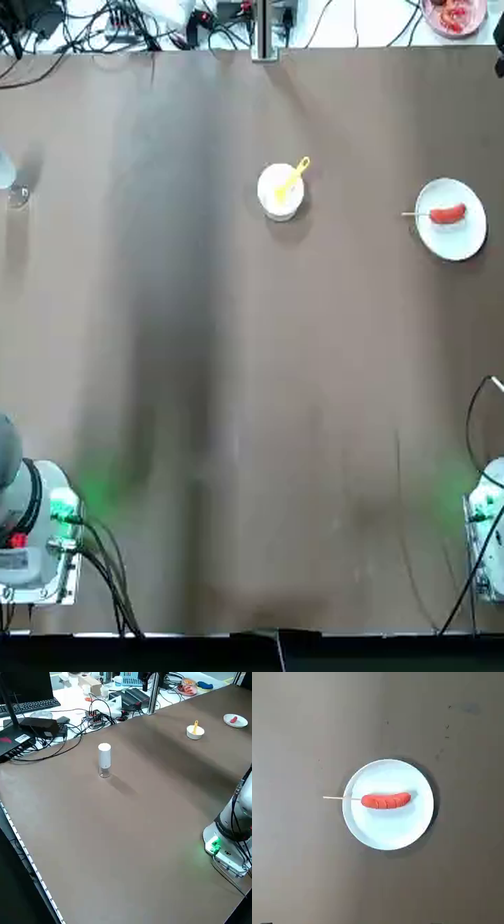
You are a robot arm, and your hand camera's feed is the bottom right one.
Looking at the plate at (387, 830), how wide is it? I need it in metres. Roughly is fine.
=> 0.19 metres
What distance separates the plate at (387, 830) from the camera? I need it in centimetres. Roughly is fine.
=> 56 centimetres
